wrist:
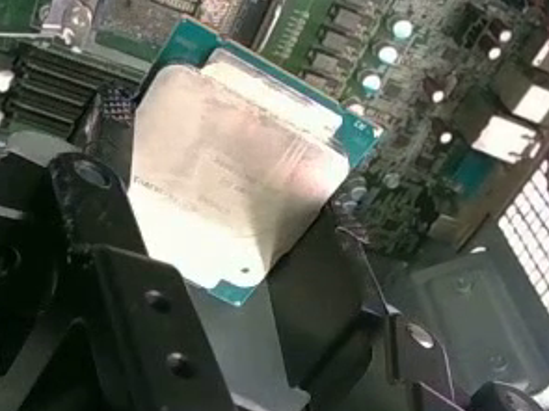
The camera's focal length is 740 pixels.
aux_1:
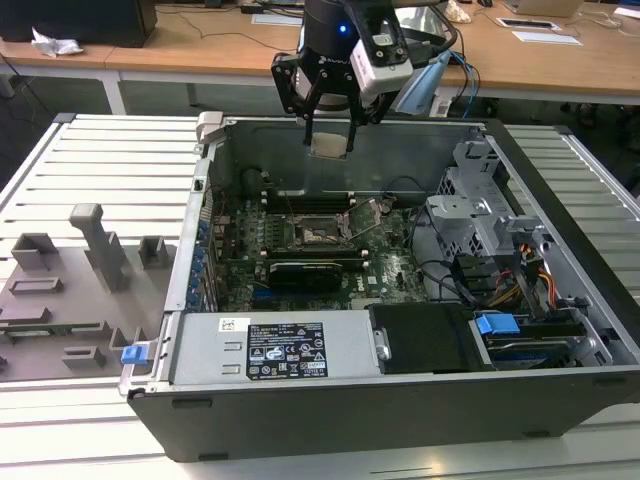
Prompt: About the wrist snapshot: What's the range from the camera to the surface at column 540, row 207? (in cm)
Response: 31.8 cm

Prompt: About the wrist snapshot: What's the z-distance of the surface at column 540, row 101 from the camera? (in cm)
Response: 31.9 cm

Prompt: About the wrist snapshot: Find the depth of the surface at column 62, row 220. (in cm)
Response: 9.7 cm

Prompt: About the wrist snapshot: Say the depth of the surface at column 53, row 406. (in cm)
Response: 7.4 cm

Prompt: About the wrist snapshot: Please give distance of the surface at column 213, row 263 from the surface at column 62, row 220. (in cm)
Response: 5.7 cm

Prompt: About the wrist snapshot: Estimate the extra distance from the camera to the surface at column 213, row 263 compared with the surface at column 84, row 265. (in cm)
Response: 6.2 cm

